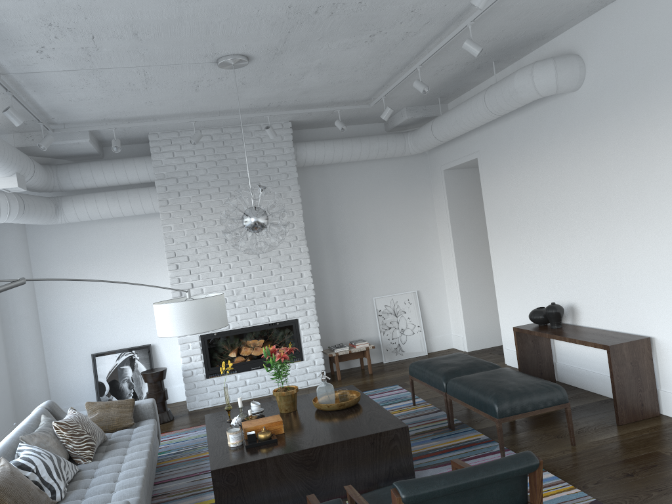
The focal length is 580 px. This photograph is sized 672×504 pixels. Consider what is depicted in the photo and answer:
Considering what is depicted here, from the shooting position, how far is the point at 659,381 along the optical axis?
179 inches

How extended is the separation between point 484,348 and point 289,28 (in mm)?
5239

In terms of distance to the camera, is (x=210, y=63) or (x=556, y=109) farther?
(x=556, y=109)

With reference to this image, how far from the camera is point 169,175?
6670 millimetres

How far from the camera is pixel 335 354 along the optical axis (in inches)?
282

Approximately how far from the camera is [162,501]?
419 centimetres

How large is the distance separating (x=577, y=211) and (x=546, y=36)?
1567mm

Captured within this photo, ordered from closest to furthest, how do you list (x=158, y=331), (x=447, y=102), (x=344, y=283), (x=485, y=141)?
(x=158, y=331), (x=485, y=141), (x=447, y=102), (x=344, y=283)

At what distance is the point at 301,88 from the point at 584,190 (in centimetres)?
279

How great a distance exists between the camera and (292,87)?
5.61 meters

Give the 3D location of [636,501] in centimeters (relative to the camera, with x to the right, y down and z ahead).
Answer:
(170, 141, 329)

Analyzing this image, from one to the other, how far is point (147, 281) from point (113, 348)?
91 cm

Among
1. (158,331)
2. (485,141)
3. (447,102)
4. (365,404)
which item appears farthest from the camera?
(447,102)

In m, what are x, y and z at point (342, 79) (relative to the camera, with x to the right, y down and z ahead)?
(0.07, -1.65, 5.56)

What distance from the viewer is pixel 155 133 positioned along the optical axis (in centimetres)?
665

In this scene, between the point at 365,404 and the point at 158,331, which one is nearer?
the point at 158,331

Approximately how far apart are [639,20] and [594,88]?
0.66 m

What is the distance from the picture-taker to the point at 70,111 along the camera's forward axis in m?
5.39

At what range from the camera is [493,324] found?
7868mm

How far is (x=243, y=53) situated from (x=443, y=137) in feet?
9.82

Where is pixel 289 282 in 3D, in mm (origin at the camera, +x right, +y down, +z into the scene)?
(-556, 367, 6991)

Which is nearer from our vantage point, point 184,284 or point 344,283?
point 184,284

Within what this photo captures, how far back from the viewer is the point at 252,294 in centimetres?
688
